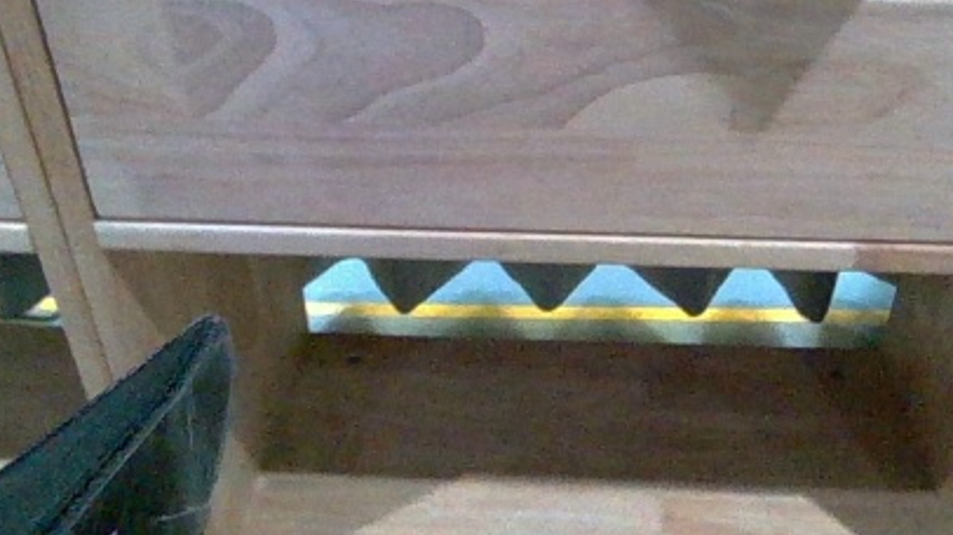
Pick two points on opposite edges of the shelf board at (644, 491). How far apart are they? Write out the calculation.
True size ≈ 56.3 cm
Edge pixels: (262, 476), (935, 504)
Size in pixels = sqrt((935 - 262)^2 + (504 - 476)^2) = 674 px
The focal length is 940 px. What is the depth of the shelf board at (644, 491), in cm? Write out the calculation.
Depth = focal length * true size / size in pixels = 940 * 56.3 / 674 = 78.5 cm
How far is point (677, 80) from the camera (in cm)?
43.0
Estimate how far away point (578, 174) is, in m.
0.458
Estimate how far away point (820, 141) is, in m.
0.441
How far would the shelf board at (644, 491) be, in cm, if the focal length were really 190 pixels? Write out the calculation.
Depth = focal length * true size / size in pixels = 190 * 56.3 / 674 = 15.9 cm
